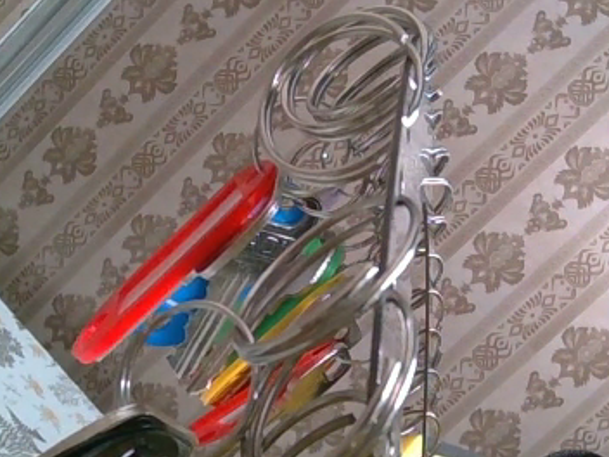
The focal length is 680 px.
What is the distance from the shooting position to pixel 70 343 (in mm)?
805

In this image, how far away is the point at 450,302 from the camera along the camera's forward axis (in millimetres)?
738

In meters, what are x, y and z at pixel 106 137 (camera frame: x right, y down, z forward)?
(-0.229, -0.105, 0.799)

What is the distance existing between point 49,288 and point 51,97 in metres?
0.22

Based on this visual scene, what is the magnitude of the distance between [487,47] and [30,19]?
511 mm

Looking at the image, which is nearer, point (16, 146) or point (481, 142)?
point (481, 142)

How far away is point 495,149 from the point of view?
733 millimetres

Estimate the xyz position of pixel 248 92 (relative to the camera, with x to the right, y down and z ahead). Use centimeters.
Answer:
(-6.3, -15.3, 77.4)

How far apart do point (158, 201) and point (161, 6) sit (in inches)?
8.80

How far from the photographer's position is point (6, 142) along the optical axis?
0.82m

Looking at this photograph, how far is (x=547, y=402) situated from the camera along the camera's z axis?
0.72 m

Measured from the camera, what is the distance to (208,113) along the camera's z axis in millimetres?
781

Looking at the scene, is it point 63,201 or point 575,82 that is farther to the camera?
point 63,201

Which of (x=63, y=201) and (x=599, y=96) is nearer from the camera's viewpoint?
(x=599, y=96)

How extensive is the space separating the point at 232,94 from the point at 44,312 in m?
0.34

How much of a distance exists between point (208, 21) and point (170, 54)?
5.7 cm

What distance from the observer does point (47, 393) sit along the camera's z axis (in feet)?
2.27

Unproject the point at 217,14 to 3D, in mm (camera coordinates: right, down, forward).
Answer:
(-98, -241, 780)

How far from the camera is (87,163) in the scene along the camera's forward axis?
803mm

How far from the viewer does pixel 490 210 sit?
733mm

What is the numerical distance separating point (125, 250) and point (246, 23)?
0.29m
